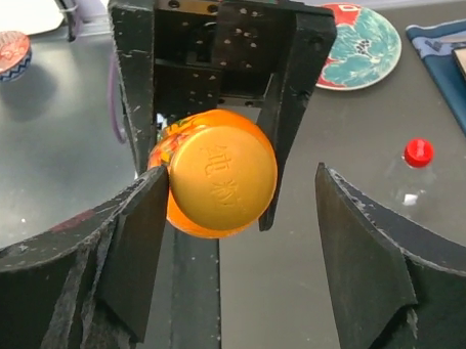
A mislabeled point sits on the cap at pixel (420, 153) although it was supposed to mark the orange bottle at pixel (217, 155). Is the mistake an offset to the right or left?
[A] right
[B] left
A
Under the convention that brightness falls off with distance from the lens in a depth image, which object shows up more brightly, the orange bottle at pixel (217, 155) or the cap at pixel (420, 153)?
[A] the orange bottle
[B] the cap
A
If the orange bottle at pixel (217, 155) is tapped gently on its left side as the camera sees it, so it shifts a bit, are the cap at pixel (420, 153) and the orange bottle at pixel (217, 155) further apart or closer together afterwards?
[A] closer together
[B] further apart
A
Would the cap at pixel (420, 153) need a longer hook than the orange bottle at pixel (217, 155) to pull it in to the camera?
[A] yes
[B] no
A
